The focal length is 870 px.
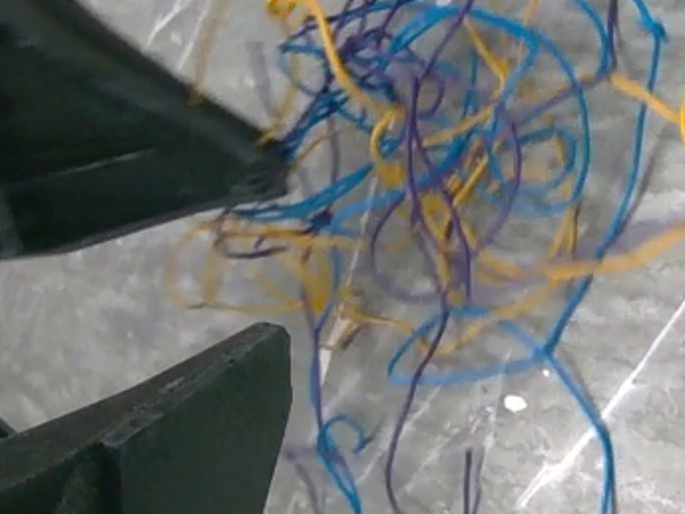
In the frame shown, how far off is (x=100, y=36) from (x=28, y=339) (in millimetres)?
271

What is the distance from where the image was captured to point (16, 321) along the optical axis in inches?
19.76

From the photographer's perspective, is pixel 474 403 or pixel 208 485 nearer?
pixel 208 485

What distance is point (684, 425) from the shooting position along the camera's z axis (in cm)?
23.2

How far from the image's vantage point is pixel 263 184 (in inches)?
11.15

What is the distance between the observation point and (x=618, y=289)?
0.820 feet

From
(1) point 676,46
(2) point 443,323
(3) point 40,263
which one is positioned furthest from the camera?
(3) point 40,263

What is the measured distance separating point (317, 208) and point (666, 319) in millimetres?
152

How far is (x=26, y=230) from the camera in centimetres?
26.8

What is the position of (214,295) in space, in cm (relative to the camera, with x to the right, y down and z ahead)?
(-5.1, 1.6, 38.8)

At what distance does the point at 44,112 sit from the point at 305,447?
0.511 ft

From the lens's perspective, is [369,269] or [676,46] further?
[369,269]

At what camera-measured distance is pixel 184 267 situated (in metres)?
0.403

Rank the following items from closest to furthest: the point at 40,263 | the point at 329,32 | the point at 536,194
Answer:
the point at 536,194, the point at 329,32, the point at 40,263

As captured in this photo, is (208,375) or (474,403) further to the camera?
(474,403)

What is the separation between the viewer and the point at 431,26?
0.310 meters

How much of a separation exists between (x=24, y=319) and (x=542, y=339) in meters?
0.320

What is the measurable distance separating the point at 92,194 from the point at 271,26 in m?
0.135

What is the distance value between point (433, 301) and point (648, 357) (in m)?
0.084

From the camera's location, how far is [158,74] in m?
0.266

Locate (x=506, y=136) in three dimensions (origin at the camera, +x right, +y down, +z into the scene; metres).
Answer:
(0.054, -0.040, 0.283)

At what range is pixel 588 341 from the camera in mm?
256

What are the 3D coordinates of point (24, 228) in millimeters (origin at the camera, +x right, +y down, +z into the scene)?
(-86, -8, 267)
